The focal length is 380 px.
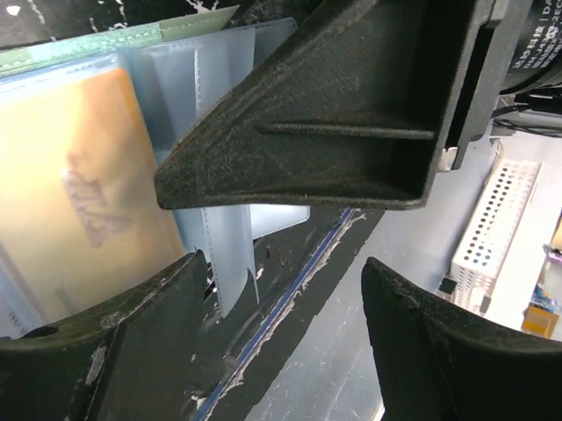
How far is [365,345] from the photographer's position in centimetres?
44.2

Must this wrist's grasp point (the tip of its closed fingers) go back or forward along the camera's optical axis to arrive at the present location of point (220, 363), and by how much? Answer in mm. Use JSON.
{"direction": "forward", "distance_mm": 79}

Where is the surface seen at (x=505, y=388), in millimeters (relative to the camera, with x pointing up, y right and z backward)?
(-25, 31, -52)

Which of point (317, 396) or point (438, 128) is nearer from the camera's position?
point (438, 128)

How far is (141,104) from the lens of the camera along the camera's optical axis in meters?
0.129

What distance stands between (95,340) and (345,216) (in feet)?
0.822

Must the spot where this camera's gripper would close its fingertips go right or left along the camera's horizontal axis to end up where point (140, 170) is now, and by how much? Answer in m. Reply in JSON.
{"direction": "left", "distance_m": 0.048}

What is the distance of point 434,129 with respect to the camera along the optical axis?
103mm

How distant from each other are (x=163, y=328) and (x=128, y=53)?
8.7 centimetres

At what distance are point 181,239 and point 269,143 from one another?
73mm

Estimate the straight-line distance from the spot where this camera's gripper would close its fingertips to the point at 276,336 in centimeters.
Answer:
13.7

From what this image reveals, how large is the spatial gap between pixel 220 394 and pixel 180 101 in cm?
18.2

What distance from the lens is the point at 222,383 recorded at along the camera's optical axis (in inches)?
9.25

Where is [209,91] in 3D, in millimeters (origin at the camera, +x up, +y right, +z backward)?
(44, -26, -141)

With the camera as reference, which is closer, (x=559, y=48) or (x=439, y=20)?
(x=439, y=20)

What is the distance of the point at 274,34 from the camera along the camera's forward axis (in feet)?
0.467

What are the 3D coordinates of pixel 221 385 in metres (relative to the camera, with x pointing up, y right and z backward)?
(-0.109, -0.037, -0.234)

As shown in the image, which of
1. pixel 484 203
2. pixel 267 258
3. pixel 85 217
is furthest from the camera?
pixel 484 203

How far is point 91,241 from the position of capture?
12.5 cm

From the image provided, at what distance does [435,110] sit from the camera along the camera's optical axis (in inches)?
4.01

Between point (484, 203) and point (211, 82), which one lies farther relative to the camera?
point (484, 203)

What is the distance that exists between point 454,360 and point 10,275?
0.118 m

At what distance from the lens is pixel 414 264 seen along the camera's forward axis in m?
0.519

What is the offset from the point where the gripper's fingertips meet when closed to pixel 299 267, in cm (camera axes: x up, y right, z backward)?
(-2.2, 1.4, -12.2)

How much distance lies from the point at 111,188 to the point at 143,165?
0.045 feet

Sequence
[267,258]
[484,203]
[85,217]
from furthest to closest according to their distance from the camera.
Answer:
1. [484,203]
2. [267,258]
3. [85,217]

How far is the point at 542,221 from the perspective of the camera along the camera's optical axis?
2347 millimetres
